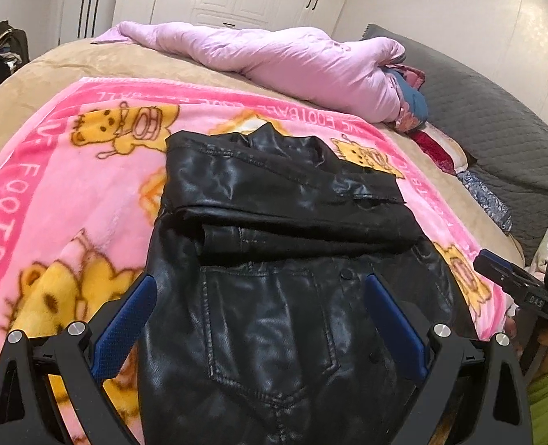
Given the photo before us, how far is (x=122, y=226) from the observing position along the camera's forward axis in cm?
25.7

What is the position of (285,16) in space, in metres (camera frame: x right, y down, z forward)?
(0.158, -2.163, 2.025)

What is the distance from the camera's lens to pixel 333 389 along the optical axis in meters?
0.199

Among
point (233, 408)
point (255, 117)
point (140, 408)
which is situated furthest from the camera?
point (255, 117)

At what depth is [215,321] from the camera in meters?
0.212

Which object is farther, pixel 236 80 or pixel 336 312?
pixel 236 80

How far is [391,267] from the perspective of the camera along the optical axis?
0.345m

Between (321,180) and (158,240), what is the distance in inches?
10.87

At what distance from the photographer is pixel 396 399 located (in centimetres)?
20.1

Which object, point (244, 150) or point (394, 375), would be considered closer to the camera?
point (394, 375)

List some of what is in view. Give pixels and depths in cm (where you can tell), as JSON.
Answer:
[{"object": "grey headboard", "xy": [485, 118]}, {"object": "black leather jacket", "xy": [279, 274], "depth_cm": 27.9}, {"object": "pink cartoon blanket", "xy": [33, 200]}]

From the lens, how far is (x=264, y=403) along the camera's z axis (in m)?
0.172

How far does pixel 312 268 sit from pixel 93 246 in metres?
0.251

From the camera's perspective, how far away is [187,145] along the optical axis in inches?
13.32

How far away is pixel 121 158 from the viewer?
0.333 meters

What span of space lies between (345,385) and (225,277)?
16.7 cm

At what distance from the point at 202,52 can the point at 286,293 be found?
3.317ft

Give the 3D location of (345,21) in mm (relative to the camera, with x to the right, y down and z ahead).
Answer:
(850, -2210, 2073)
